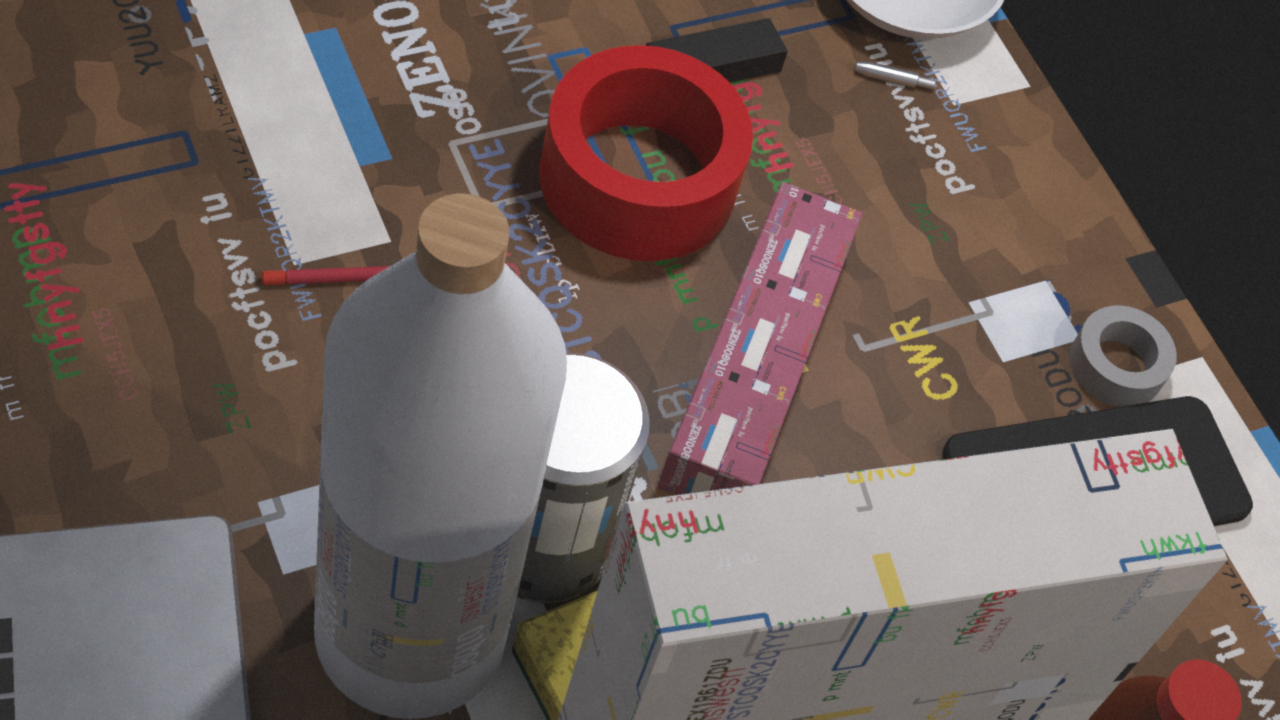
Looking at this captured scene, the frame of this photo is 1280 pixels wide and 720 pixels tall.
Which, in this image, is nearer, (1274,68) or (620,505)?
(620,505)

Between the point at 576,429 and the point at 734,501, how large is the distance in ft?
0.707

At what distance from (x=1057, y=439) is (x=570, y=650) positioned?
0.289 meters

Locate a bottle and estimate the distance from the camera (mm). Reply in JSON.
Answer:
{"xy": [432, 465], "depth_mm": 701}

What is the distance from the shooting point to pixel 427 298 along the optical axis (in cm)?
66.9

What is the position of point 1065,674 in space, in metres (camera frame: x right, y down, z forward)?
(0.153, 0.113, 0.715)

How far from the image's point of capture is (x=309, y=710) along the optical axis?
887 mm

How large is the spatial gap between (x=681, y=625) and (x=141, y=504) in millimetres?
402

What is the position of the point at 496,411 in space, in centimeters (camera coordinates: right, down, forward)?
(-5.0, 1.8, 69.5)

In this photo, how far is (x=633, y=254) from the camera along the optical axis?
3.425 feet

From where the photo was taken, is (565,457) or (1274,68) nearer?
(565,457)

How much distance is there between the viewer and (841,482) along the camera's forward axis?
647 mm

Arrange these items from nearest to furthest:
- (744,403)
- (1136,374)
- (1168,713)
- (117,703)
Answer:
(1168,713) → (117,703) → (744,403) → (1136,374)

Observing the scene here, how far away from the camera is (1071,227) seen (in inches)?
43.57

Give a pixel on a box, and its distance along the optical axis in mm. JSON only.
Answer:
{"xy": [761, 345], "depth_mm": 987}

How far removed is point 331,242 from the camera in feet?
3.363

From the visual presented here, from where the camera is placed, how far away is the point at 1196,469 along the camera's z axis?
40.20 inches

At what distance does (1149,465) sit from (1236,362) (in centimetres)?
131.4

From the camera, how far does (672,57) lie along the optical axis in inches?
41.93
